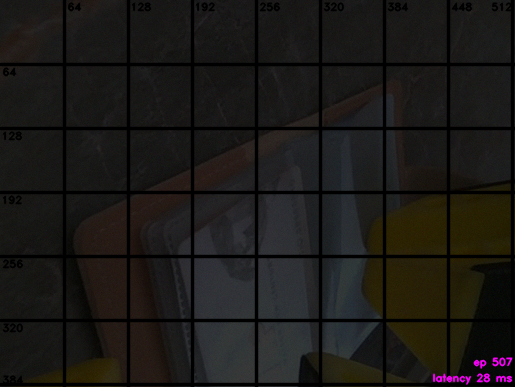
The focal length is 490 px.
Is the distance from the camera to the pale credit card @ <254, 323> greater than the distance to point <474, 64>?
no
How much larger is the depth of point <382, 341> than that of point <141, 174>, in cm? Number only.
13.0
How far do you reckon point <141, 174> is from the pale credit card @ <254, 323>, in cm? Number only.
5.5
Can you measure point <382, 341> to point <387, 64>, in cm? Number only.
13.0
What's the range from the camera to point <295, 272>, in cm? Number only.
15.5
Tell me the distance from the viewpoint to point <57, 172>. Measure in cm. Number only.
9.9
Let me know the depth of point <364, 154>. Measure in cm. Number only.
19.4
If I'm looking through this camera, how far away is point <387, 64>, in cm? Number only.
21.4
